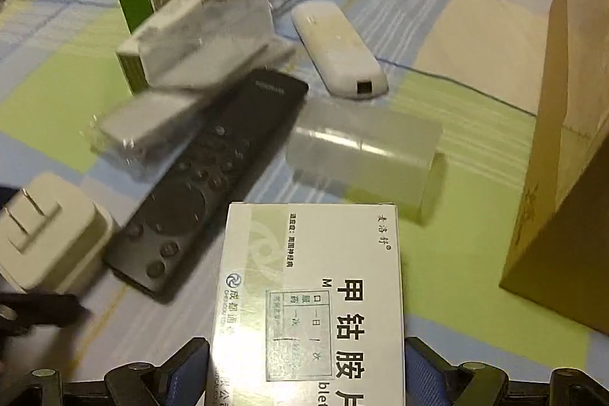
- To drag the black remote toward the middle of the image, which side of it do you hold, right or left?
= right
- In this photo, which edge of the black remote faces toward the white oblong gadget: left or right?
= right
